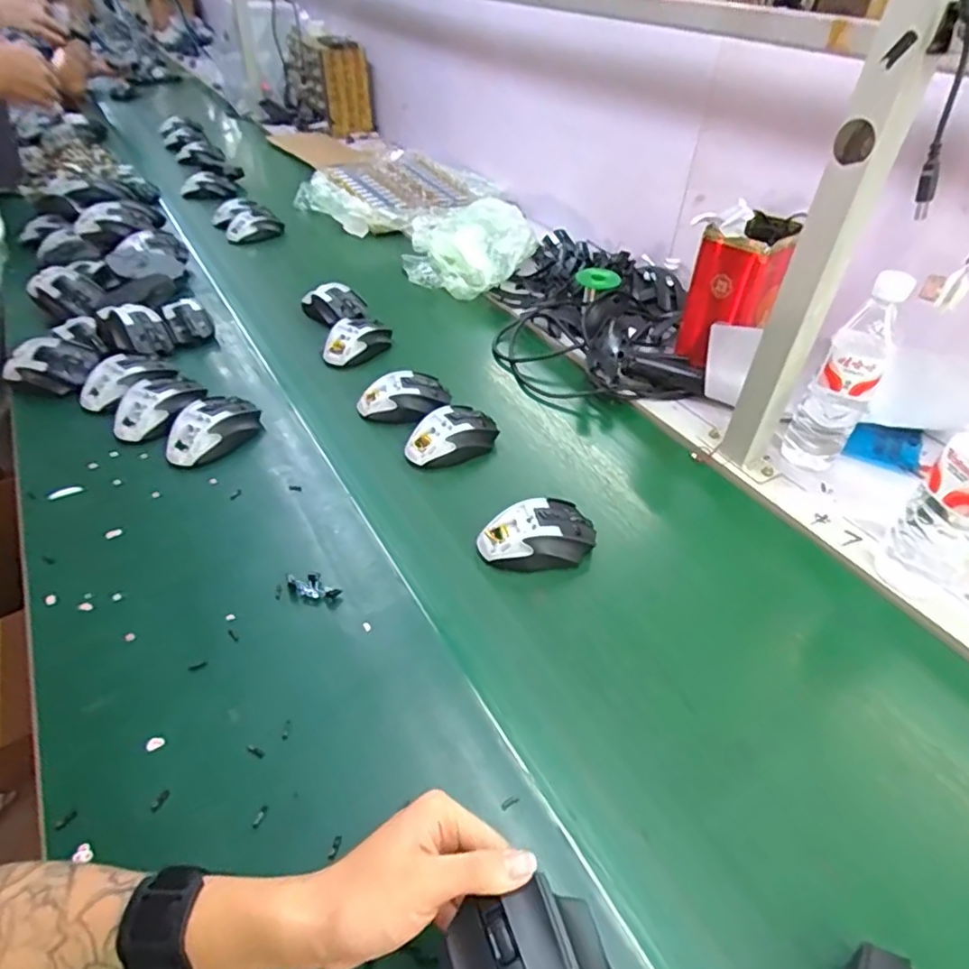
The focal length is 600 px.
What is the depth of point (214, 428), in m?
0.68
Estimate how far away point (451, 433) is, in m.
0.70
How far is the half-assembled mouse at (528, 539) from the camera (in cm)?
60.7
